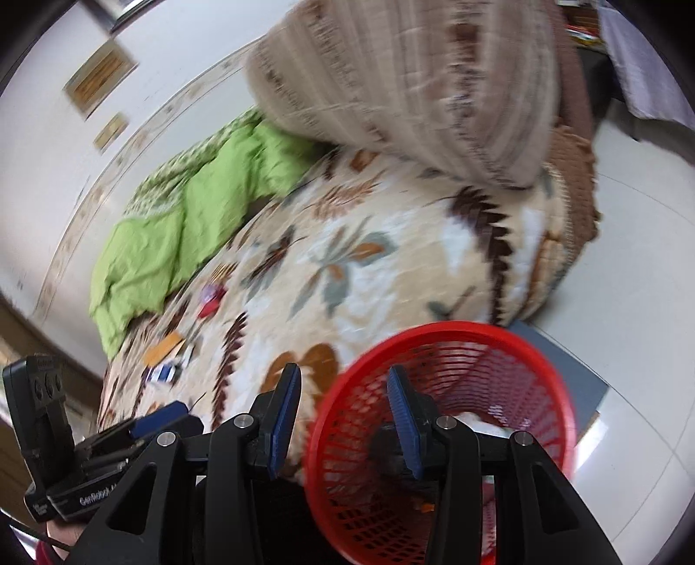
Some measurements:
> Tell me how far it is between the surface at (158,254) and the surface at (207,190). In cm, please. Roughly is fine.
25
> Tell me how far it is between the surface at (329,105) and the surface at (506,333). In cm, please. Roughly is fine.
50
> Tell me how far it is between the surface at (547,201) and the surface at (296,272). In cm, please. Roughly is fine.
37
> Are the camera and the surface at (329,105) separated by more than 20cm? Answer yes or no.
yes
